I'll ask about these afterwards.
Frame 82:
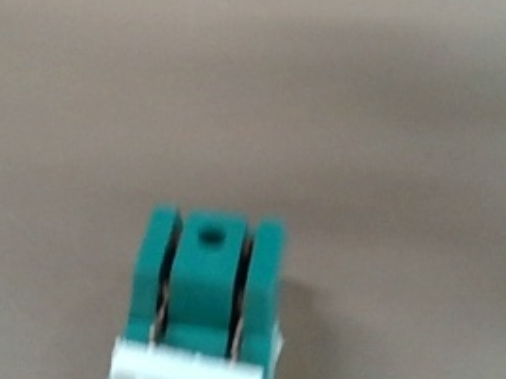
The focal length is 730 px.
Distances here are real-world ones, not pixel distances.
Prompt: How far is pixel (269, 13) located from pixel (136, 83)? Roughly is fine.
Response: 10 cm

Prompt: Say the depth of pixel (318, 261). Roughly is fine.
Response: 28 cm

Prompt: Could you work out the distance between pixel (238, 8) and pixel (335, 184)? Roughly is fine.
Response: 15 cm

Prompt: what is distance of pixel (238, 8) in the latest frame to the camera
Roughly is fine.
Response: 42 cm

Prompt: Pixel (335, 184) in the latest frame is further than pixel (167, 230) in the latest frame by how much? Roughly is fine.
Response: 9 cm

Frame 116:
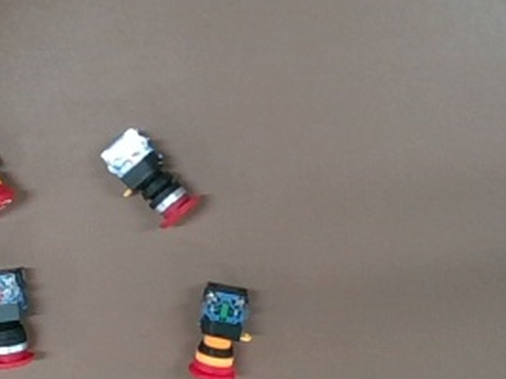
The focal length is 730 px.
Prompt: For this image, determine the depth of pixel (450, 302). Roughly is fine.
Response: 61 cm

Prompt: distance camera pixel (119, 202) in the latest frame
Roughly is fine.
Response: 59 cm

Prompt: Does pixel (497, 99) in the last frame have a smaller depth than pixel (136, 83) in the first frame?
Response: no

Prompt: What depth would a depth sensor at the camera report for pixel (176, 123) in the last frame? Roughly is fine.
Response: 58 cm

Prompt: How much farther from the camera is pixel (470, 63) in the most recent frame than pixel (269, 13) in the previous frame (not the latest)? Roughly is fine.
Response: 18 cm

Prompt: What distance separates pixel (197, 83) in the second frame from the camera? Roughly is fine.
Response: 58 cm

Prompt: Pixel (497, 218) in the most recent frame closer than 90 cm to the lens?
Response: yes

